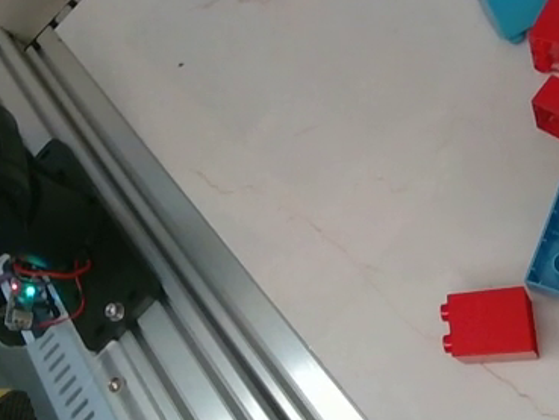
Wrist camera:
Prompt: how far away is the lone red brick at (490, 323) from the camera in this shot
Response: 29 cm

Prompt: Estimate the camera's range to the ribbed aluminium rail at (212, 361).
Response: 39 cm

Prompt: Checking: how far is the table at (288, 103) from my camera right now?
Response: 43 cm

Prompt: Please give distance of pixel (49, 307) from the lone red brick at (490, 323).
Response: 34 cm

Prompt: Is pixel (550, 97) nearer to the camera than pixel (356, 219), or the other way round?
Response: Pixel (550, 97)

